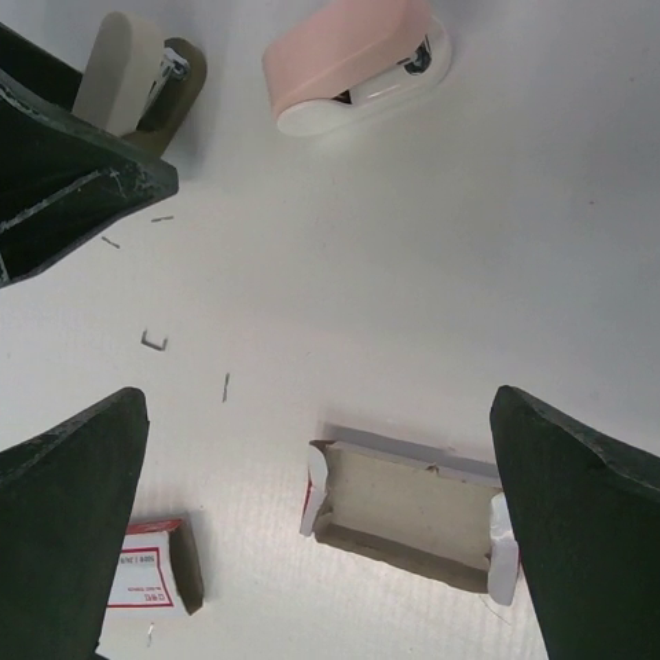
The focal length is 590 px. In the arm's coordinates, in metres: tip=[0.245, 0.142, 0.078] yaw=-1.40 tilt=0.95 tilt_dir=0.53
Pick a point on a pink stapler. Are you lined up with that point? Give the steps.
Pink stapler: at (358, 61)
Where the gripper would land if lowered straight down: (409, 372)
Gap right in the picture ≈ -0.007 m
Gap up in the picture ≈ 0.102 m
Picture right, in the arm's axes = (cos(yaw), sin(yaw)) = (cos(-1.40), sin(-1.40)) = (0.170, -0.985)
Picture up, in the arm's axes = (-sin(yaw), cos(yaw)) = (0.985, 0.170)
Move = gap right · picture right + gap up · picture up = -0.007 · (0.170, -0.985) + 0.102 · (0.985, 0.170) = (0.099, 0.024) m
Goal = tip + move = (0.245, 0.142) + (0.099, 0.024) = (0.344, 0.166) m
Distance to move = √(0.099² + 0.024²) = 0.102 m
Lined up (within 0.02 m)? 0.102 ≥ 0.02, so no
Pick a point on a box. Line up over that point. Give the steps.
Box: at (156, 590)
Where the gripper would land if lowered straight down: (409, 372)
Gap right in the picture ≈ -0.105 m
Gap up in the picture ≈ -0.096 m
Picture right, in the arm's axes = (cos(yaw), sin(yaw)) = (cos(-1.40), sin(-1.40)) = (0.170, -0.985)
Picture up, in the arm's axes = (-sin(yaw), cos(yaw)) = (0.985, 0.170)
Move = gap right · picture right + gap up · picture up = -0.105 · (0.170, -0.985) + (-0.096) · (0.985, 0.170) = (-0.112, 0.087) m
Goal = tip + move = (0.245, 0.142) + (-0.112, 0.087) = (0.133, 0.229) m
Distance to move = √((-0.112)² + 0.087²) = 0.142 m
Lined up before the move (within 0.02 m)? 0.142 ≥ 0.02, so no
